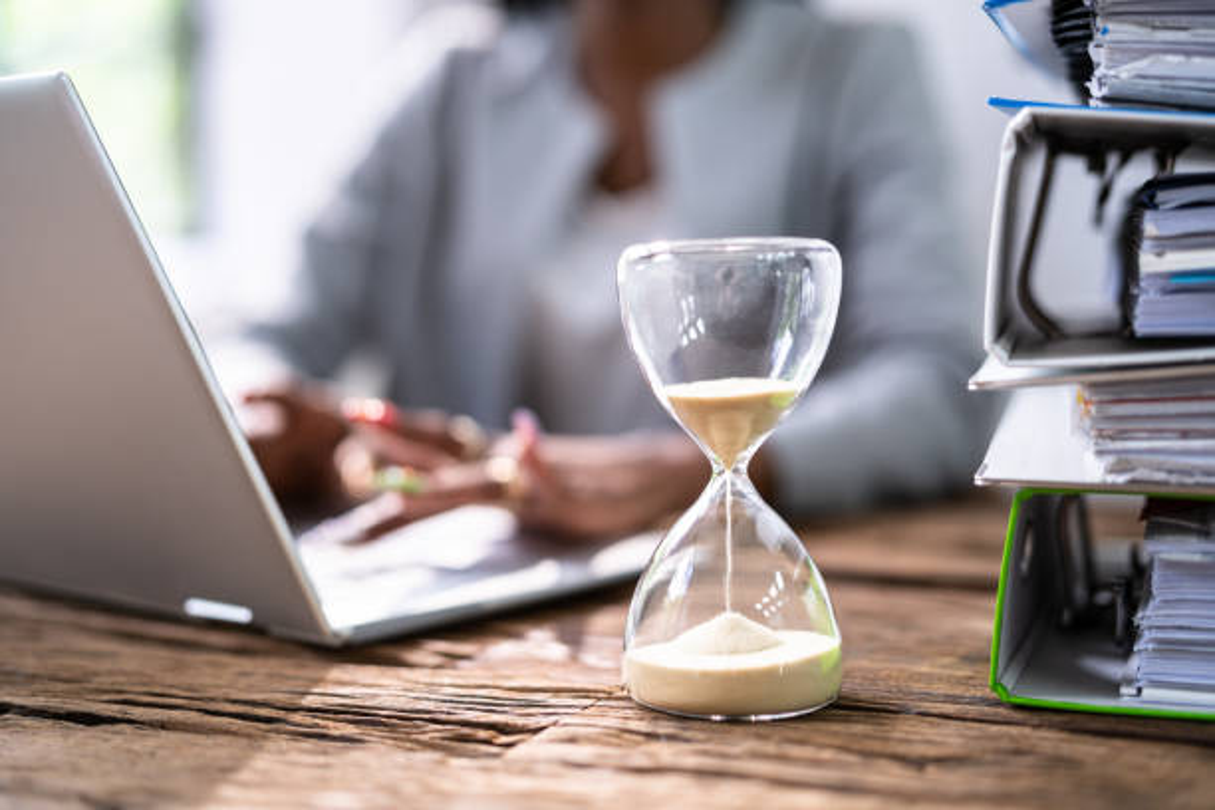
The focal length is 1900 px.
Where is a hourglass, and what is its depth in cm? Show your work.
Position in the image: (729, 540)
Edge pixels: (729, 243), (733, 715)
Apparent size = √((733 − 729)² + (715 − 243)²) = 472 px
Real size ≈ 16.0 cm
Depth = focal length × real size ÷ apparent size = 1900 × 16.0 ÷ 472 = 64.4 cm
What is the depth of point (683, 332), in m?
0.637
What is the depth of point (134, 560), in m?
0.768
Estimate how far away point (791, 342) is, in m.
0.641
